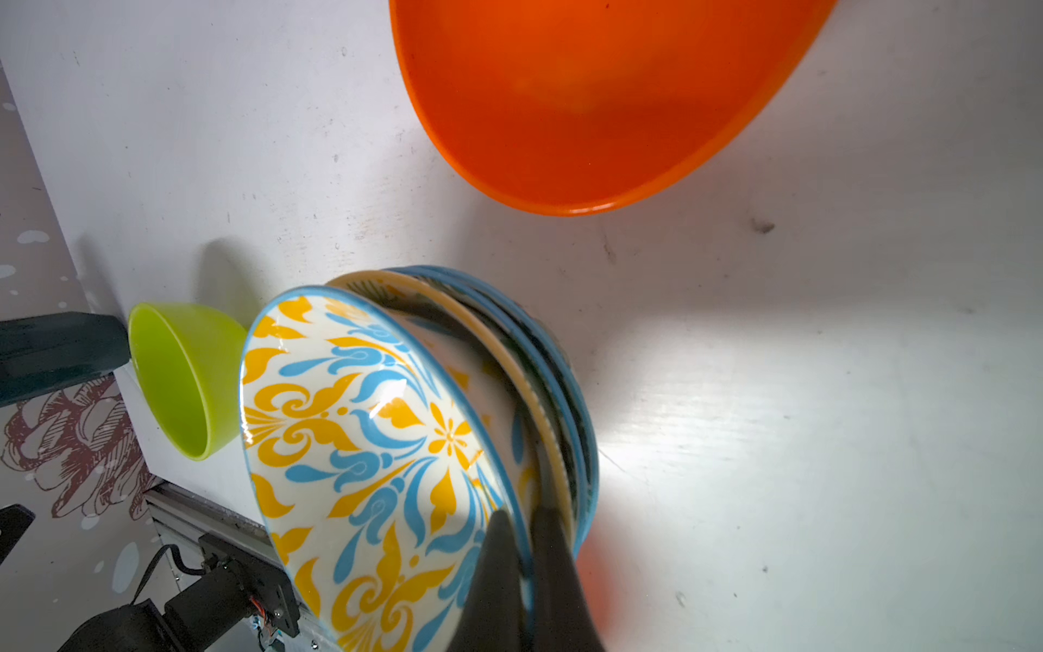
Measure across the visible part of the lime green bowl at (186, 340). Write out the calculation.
True span ≈ 10.8 cm
Edges: (179, 450), (188, 303)
Span in pixels = √((188 - 179)² + (450 - 303)²) = 147 px
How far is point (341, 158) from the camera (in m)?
0.209
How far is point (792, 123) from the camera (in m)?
0.114
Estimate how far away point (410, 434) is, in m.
0.156
